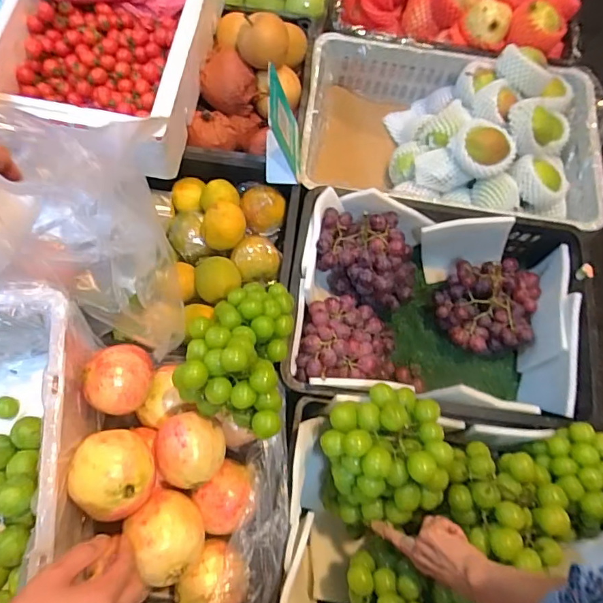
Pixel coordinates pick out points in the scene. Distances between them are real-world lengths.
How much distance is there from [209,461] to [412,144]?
666mm

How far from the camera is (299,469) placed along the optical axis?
62.7 cm

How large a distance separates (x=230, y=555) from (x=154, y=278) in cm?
36.1

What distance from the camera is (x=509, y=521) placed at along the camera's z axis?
57.1 centimetres

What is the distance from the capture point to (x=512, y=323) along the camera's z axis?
82.8 cm

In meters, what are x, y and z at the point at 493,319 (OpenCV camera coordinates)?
(0.336, 0.032, 0.833)

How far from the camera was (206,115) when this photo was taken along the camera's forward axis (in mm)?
771

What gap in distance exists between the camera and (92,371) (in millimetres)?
574

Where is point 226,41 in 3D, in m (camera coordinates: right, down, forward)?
(-0.128, -0.440, 0.785)

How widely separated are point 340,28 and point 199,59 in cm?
28.5

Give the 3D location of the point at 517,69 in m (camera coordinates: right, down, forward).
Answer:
(0.386, -0.416, 0.846)

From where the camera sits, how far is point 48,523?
438mm

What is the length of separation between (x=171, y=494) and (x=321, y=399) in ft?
0.775

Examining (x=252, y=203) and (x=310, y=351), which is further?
(x=252, y=203)

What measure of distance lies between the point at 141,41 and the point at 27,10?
17.9 centimetres

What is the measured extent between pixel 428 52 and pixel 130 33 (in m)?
0.539

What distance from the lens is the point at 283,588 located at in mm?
596

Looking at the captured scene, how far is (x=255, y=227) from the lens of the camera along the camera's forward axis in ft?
2.564

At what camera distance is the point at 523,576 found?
0.442m

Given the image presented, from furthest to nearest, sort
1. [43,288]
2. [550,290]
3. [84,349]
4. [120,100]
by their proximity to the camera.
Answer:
[550,290] → [120,100] → [84,349] → [43,288]

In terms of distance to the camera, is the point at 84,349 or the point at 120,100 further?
the point at 120,100

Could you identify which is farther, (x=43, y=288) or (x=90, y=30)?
(x=90, y=30)

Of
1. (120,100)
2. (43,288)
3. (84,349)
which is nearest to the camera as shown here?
(43,288)
